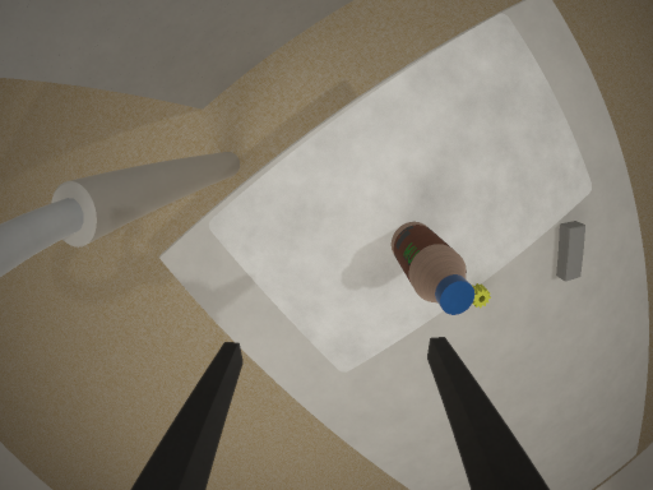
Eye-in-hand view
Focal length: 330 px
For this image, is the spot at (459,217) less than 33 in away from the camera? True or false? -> true
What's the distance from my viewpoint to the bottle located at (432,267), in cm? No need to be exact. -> ~26 cm
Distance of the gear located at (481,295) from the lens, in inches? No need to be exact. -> ~15 in
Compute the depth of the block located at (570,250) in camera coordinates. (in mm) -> ~356 mm
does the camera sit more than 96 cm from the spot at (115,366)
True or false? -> true
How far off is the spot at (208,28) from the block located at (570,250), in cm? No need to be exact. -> ~77 cm
